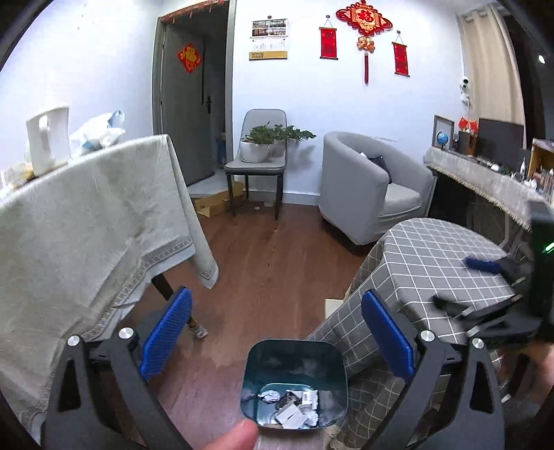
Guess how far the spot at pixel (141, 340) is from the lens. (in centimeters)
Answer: 6.3 centimeters
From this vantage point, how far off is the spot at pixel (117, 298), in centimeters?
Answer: 29.0 centimeters
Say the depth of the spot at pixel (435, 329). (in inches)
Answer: 8.2 inches
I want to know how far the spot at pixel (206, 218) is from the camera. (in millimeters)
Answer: 1638 millimeters
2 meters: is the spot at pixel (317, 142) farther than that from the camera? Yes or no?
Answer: No
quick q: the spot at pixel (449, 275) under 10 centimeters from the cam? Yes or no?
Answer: No
